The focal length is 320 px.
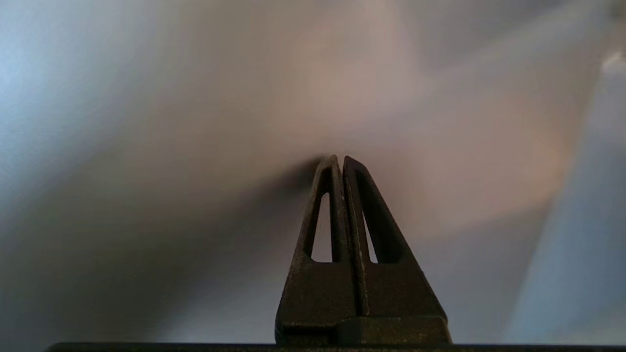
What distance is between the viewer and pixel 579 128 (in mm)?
417

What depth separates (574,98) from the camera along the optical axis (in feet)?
1.25

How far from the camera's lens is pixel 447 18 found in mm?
300

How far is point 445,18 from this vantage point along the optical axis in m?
0.30
